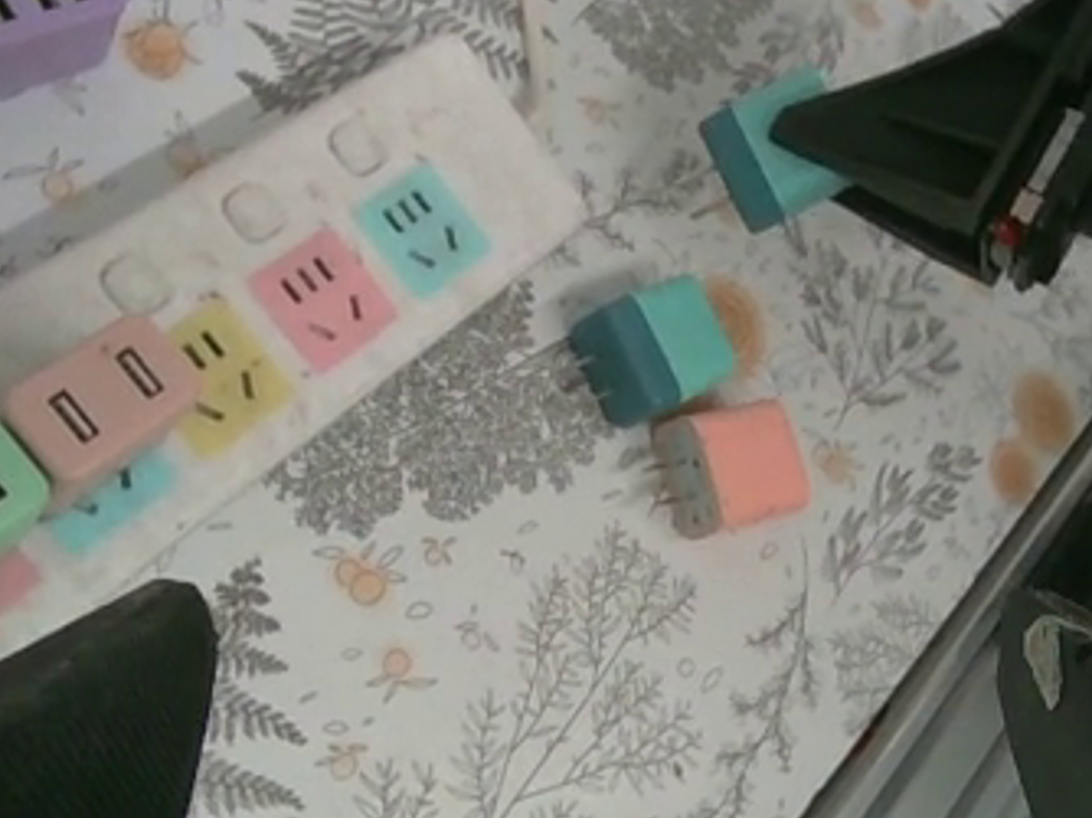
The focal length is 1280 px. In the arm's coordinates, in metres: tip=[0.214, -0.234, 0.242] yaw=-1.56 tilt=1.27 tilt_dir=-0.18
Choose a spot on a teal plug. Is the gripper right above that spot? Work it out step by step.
Teal plug: pixel (655, 351)
Spot straight below the gripper: (152, 774)
Error right in the picture ≈ 0.144 m
Error up in the picture ≈ 0.143 m
Picture right, in the arm's axes = (cos(yaw), sin(yaw)) = (cos(-1.56), sin(-1.56)) = (0.011, -1.000)
Picture up, in the arm's axes = (-sin(yaw), cos(yaw)) = (1.000, 0.011)
Move = error right * picture right + error up * picture up = 0.144 * (0.011, -1.000) + 0.143 * (1.000, 0.011) = (0.145, -0.142) m
New position = tip + move = (0.214, -0.234) + (0.145, -0.142) = (0.359, -0.376) m
Distance to move = sqrt(0.145^2 + (-0.142)^2) = 0.203 m
Lined up (within 0.02 m)? 0.203 >= 0.02, so no
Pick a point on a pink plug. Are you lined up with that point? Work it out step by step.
Pink plug: pixel (102, 400)
Spot straight below the gripper: (152, 774)
Error right in the picture ≈ -0.036 m
Error up in the picture ≈ 0.072 m
Picture right, in the arm's axes = (cos(yaw), sin(yaw)) = (cos(-1.56), sin(-1.56)) = (0.011, -1.000)
Picture up, in the arm's axes = (-sin(yaw), cos(yaw)) = (1.000, 0.011)
Move = error right * picture right + error up * picture up = -0.036 * (0.011, -1.000) + 0.072 * (1.000, 0.011) = (0.072, 0.037) m
New position = tip + move = (0.214, -0.234) + (0.072, 0.037) = (0.286, -0.197) m
Distance to move = sqrt(0.072^2 + 0.037^2) = 0.081 m
Lined up (within 0.02 m)? 0.081 >= 0.02, so no
